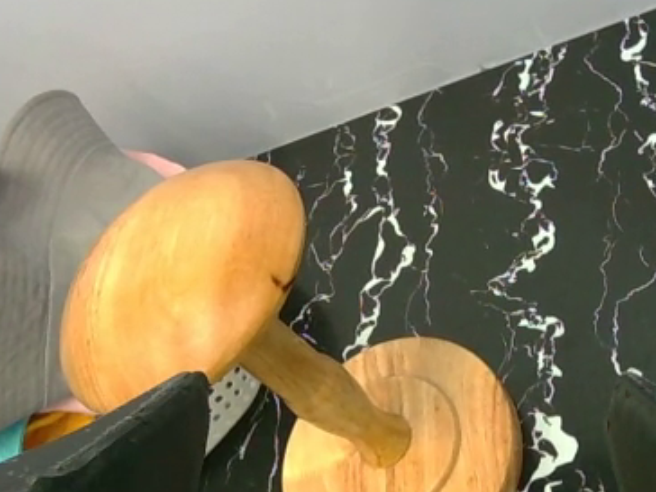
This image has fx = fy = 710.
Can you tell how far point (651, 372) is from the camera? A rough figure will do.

38cm

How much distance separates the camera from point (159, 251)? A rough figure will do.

27cm

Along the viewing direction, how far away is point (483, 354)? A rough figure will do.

45cm

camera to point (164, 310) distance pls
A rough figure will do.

26cm

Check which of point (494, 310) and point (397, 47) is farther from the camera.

point (397, 47)

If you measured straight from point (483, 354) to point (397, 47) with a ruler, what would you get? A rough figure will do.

30cm

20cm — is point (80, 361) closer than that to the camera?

no

